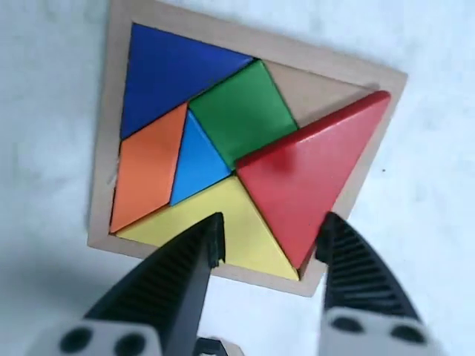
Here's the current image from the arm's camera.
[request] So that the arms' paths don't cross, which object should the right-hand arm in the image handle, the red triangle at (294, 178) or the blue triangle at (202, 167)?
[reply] The red triangle.
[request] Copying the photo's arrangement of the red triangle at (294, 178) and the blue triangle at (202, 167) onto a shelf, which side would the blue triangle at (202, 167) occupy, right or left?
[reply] Left.
